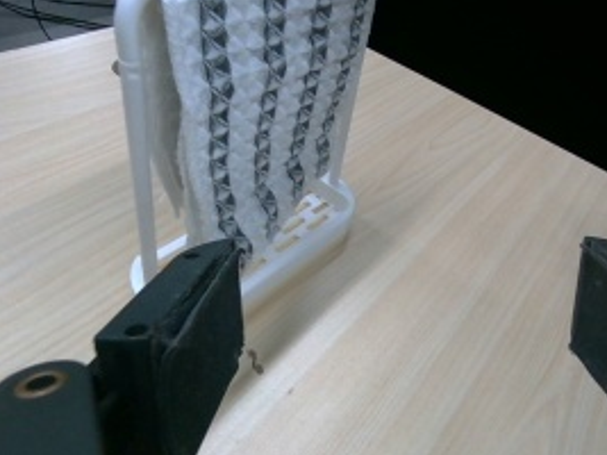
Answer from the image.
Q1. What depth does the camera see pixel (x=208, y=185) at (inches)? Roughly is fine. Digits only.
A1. 8

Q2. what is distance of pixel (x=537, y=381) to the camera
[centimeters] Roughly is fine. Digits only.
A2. 29

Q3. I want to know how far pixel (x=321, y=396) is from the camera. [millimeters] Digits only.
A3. 271

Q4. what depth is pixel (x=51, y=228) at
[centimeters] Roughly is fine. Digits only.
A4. 34

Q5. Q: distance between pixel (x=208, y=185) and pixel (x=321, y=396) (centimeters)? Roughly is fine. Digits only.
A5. 14

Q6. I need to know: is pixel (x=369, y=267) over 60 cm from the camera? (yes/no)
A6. No.

